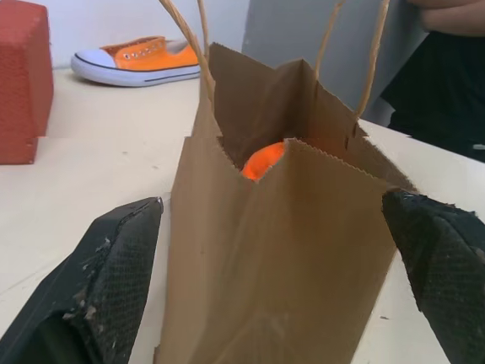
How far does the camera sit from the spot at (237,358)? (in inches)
5.2 inches

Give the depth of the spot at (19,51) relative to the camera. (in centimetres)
26.4 centimetres

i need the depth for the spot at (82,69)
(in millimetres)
507 millimetres

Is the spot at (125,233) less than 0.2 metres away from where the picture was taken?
Yes

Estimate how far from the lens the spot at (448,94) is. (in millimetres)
879 millimetres

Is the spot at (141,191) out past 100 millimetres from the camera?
Yes

